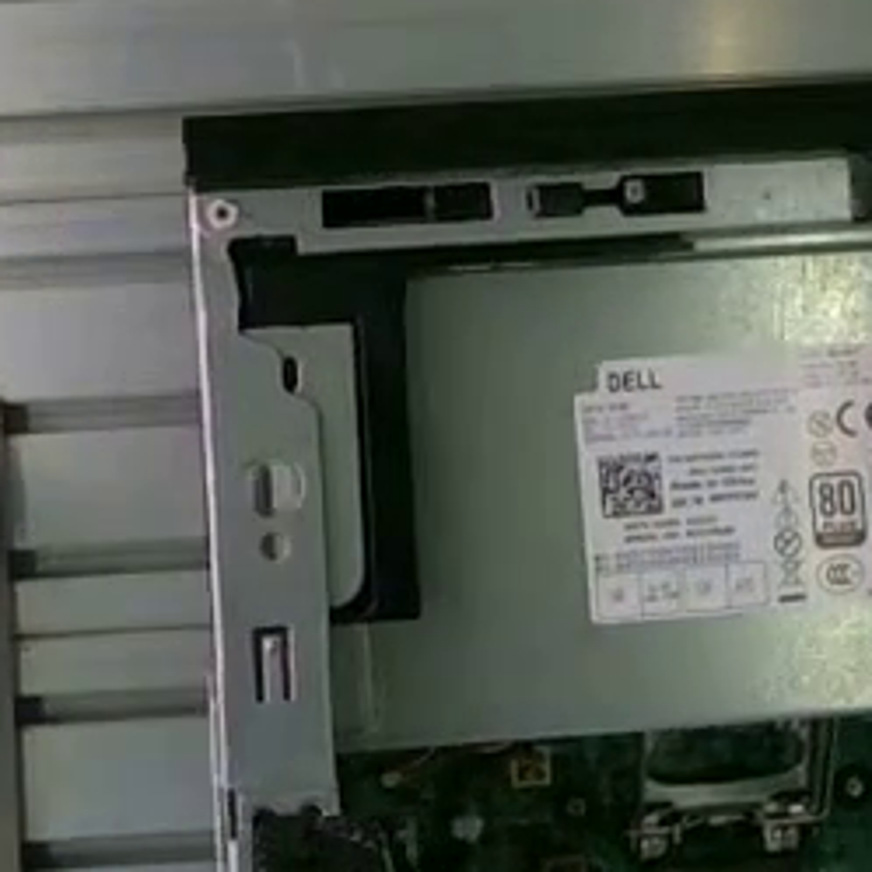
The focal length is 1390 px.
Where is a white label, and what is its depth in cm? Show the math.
Pixel: (803, 478)
Edge pixels: (803, 352), (823, 603)
Apparent span = √((823 - 803)² + (603 - 352)²) = 252 px
Physical span ≈ 4.1 cm
Depth = focal length · physical span / apparent span = 1390 · 4.1 / 252 = 22.6 cm
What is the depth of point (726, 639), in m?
0.224
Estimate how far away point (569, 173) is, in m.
0.215
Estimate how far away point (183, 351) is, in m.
0.380
